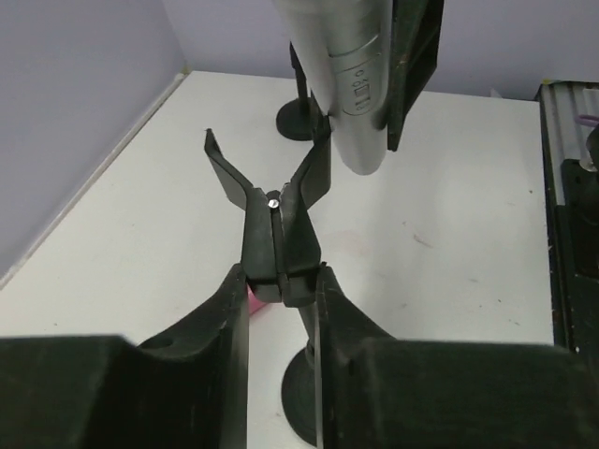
- distance from camera to the spot at x=418, y=54? Give it in cm.
- 19.1cm
- Order the spot at x=332, y=301 and the spot at x=109, y=226 by distance to the camera: which is closest?
- the spot at x=332, y=301
- Let me know the depth of the spot at x=12, y=168. Give it in cm.
- 52.4cm
- Range to the spot at x=547, y=249? Give it in cm.
- 46.6cm
- Compute the depth of the spot at x=339, y=303 in camera coordinates. Give it in cm.
- 10.2cm
- Measure the spot at x=332, y=301 to the spot at x=418, y=54, straight line. Give it in cm.
- 15.1cm
- Find the depth of the spot at x=41, y=80. Give it in cm.
- 54.1cm
- Distance of the spot at x=547, y=249 relative to the spot at x=41, y=80? Give it in cm.
- 75.1cm
